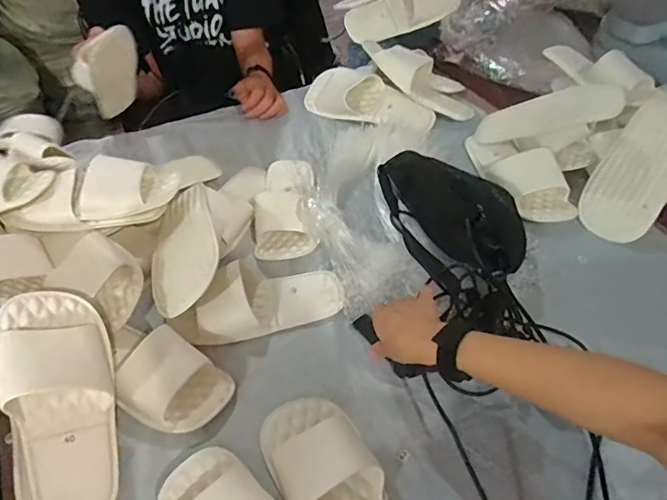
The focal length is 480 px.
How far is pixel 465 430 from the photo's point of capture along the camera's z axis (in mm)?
518

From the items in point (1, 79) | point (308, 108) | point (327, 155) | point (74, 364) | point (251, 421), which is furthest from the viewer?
point (1, 79)

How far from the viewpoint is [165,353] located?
0.558 m

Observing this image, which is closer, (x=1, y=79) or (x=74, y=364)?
(x=74, y=364)

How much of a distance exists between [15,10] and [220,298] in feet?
6.953

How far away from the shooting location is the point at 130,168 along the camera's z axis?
70.2 cm

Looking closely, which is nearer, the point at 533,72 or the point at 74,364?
the point at 74,364

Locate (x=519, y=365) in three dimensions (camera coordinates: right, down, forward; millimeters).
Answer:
(164, 103, 420)

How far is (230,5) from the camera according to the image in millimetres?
1269

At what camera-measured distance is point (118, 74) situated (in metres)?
0.850

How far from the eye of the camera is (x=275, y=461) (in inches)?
19.39

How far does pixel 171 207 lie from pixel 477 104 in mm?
684

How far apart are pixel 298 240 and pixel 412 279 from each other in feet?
0.609

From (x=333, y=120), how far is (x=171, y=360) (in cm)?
61.6

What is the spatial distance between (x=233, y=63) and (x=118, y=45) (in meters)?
0.530

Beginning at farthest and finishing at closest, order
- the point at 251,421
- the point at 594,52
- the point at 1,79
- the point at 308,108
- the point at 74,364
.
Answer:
the point at 1,79, the point at 594,52, the point at 308,108, the point at 251,421, the point at 74,364

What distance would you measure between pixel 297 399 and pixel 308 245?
257 millimetres

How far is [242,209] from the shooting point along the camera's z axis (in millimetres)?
763

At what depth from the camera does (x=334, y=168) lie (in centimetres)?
86.1

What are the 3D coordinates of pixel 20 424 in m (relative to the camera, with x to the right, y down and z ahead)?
(-0.310, 0.173, 0.459)

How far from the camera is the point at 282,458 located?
0.493 m

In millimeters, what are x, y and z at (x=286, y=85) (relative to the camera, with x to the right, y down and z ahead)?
(-138, -477, 1435)

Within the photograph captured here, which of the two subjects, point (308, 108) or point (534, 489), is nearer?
point (534, 489)
